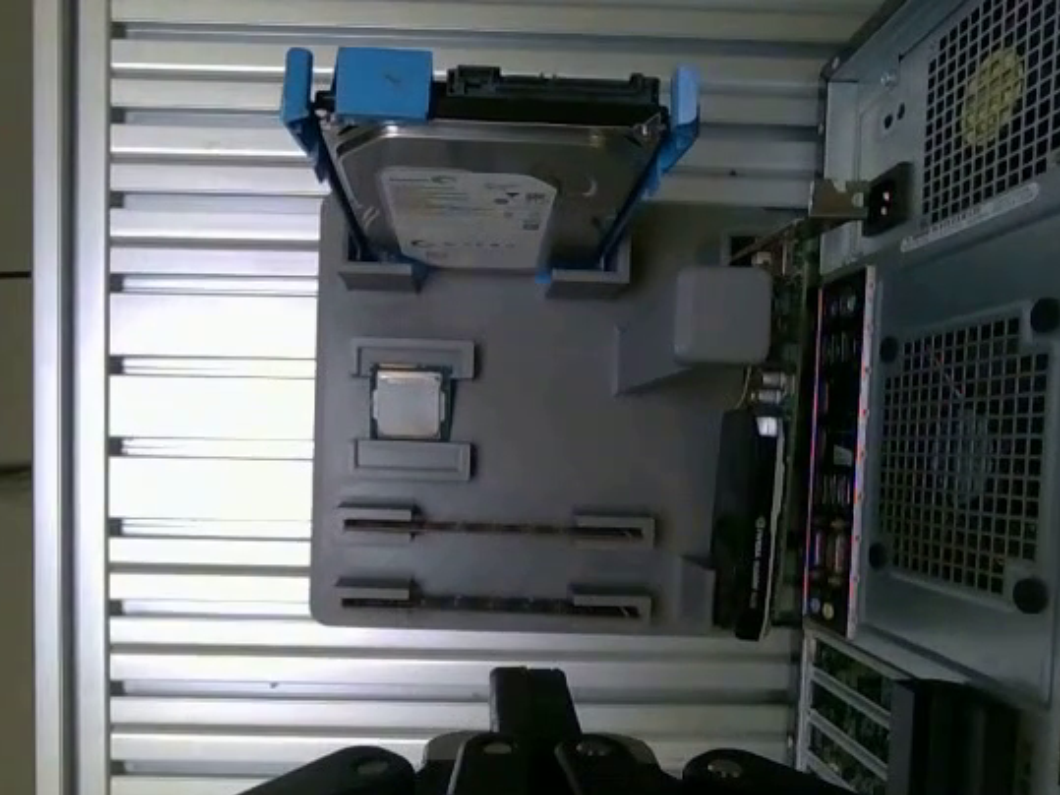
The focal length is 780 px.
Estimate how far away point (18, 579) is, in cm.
117.1
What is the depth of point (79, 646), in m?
0.38
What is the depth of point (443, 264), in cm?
35.1
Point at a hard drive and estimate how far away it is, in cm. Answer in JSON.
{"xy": [474, 168], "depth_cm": 24.4}
